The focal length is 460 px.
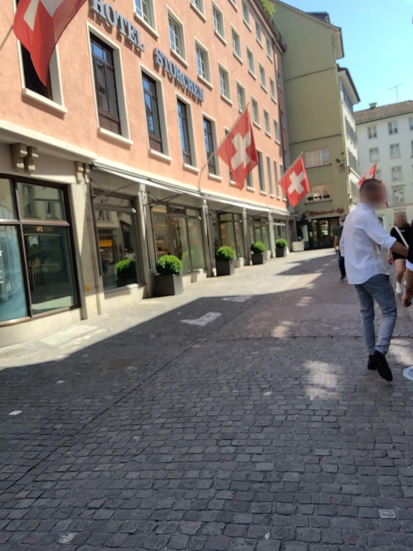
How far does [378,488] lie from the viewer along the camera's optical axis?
2.34 metres

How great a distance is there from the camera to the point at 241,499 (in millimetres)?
2342

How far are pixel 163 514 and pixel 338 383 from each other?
2.20 metres

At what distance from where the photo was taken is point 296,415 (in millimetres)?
3375

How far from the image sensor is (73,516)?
238 centimetres

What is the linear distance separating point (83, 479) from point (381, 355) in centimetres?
269

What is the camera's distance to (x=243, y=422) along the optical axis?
11.0 feet

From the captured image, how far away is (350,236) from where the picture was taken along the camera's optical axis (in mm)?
4109

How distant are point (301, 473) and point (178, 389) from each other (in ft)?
6.35

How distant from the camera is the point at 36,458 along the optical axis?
3.17m

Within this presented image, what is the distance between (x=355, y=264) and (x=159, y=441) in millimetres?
2244

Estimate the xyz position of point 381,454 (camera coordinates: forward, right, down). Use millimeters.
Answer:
(2684, 1007, 1046)

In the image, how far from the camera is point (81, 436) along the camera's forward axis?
3457 mm

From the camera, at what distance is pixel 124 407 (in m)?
4.02

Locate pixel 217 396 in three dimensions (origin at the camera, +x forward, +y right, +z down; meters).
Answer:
(4.01, 0.09, 1.06)

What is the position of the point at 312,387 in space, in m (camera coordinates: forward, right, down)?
(3.97, 0.90, 0.98)
